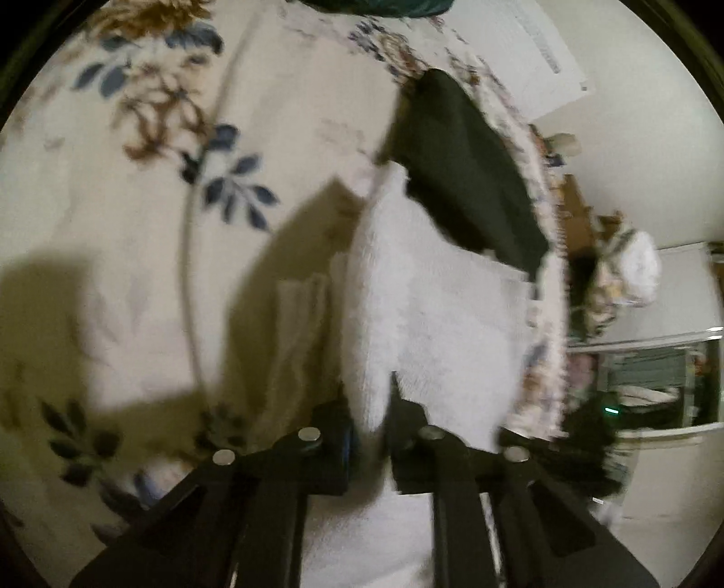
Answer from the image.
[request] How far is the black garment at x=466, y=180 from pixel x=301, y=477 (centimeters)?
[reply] around 28.2 centimeters
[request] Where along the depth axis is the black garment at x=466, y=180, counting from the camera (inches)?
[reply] around 9.7 inches
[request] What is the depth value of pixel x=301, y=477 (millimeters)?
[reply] around 60 millimeters
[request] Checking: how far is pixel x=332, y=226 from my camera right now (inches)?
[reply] around 6.9 inches
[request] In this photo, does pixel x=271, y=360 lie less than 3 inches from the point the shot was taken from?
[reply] nope
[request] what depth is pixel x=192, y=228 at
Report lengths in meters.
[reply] around 0.116 meters
